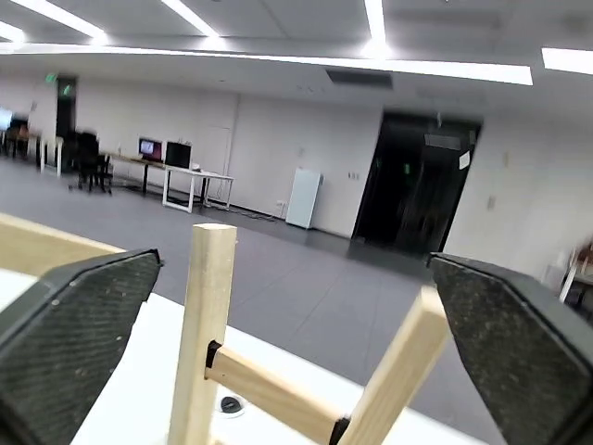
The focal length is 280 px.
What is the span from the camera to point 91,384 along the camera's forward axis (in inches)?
2.51

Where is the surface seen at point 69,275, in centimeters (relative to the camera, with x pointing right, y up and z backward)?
(-4.8, -0.8, -6.0)

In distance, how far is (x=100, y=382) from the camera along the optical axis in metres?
0.07

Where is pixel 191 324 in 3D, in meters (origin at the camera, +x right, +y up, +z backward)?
(-0.077, -0.063, -0.208)

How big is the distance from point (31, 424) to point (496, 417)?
9.3 cm

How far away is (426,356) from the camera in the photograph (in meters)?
0.15

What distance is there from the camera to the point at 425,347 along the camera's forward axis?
153 millimetres

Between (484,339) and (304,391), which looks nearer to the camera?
(484,339)

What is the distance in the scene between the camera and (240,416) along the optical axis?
0.33 metres

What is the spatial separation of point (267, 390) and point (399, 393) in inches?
3.58

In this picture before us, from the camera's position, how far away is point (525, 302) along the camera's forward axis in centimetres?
5.6

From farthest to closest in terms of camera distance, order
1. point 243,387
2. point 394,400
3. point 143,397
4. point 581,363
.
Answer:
point 143,397 > point 243,387 > point 394,400 > point 581,363

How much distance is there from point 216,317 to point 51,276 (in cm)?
17.0

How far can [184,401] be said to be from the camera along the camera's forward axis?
211 mm

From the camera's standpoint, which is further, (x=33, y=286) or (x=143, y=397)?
(x=143, y=397)

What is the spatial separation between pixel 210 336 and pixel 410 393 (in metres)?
0.14

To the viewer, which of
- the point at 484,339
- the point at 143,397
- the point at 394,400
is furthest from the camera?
the point at 143,397

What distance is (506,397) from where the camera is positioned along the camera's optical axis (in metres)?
0.06

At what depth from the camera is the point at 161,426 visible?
292mm

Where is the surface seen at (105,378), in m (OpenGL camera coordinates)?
(-0.047, -0.034, -0.069)

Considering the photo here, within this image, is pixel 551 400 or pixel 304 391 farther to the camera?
pixel 304 391

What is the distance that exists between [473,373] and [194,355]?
0.19 m
